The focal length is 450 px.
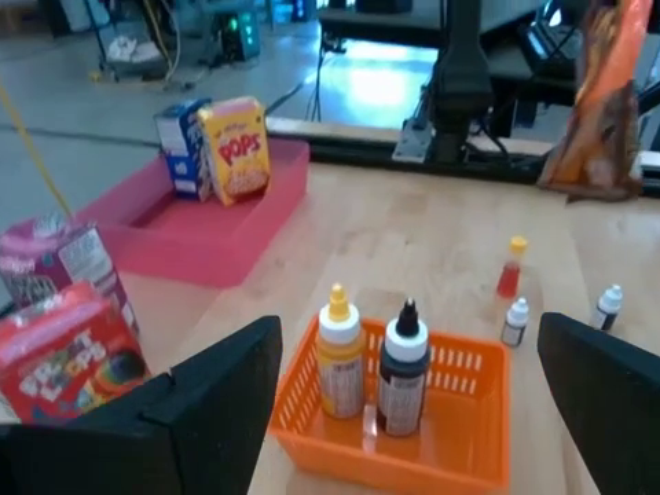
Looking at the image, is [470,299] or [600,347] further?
[470,299]

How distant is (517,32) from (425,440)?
43.73 inches

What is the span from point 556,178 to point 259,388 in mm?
637

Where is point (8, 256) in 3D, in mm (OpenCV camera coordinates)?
(-241, 7, 353)

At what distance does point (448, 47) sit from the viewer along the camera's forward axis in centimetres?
59.0

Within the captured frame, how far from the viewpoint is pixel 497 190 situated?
2.076 feet

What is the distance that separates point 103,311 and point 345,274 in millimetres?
260

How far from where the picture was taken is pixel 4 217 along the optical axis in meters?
2.331

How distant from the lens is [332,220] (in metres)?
0.585

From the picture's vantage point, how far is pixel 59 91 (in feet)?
13.308

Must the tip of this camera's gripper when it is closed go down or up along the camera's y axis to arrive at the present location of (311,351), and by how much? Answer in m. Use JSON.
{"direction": "down", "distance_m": 0.060}

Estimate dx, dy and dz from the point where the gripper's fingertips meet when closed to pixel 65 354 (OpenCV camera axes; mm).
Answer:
(-176, 43, 168)

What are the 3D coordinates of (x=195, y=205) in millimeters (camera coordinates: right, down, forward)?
(-183, -58, 630)

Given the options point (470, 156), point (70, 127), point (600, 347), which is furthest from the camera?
point (70, 127)

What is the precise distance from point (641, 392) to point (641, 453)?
0.010m

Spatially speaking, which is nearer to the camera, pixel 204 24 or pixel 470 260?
pixel 470 260

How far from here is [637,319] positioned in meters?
0.410

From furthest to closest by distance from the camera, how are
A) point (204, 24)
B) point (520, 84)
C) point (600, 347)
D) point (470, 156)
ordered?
point (204, 24) → point (520, 84) → point (470, 156) → point (600, 347)

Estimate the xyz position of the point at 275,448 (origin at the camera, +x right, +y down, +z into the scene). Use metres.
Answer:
(-0.039, 0.148, 0.329)

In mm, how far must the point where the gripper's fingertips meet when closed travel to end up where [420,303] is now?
351

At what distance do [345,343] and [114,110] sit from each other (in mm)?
3901

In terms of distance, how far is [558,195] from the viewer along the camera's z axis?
61.4 cm

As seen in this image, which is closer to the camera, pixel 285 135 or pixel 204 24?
pixel 285 135

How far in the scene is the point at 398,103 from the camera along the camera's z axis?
323.5 centimetres

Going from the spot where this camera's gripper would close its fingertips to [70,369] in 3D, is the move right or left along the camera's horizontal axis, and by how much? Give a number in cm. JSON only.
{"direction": "left", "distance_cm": 17.6}

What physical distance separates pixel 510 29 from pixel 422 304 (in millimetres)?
969

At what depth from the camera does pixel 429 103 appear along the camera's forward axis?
0.649 meters
